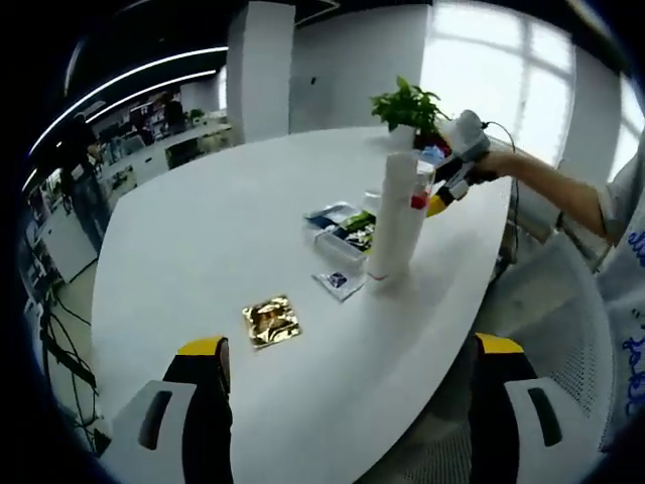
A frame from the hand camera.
[request] checking depth order, point (439, 250) or point (282, 133) nearer the camera? Reply in plain English.
[reply] Of point (439, 250) and point (282, 133), the lower depth value goes to point (439, 250).
[request] checking depth order, point (439, 343) or point (455, 109) nearer the camera? Reply in plain English.
[reply] Of point (439, 343) and point (455, 109), the lower depth value goes to point (439, 343).
[request] checking depth order, point (409, 352) or point (415, 137) nearer the camera? Reply in plain English.
[reply] Of point (409, 352) and point (415, 137), the lower depth value goes to point (409, 352).
[request] Range to point (398, 220)? Roughly is fine. Reply in plain English.
[reply] Point (398, 220) lies at roughly 217 mm from the camera.
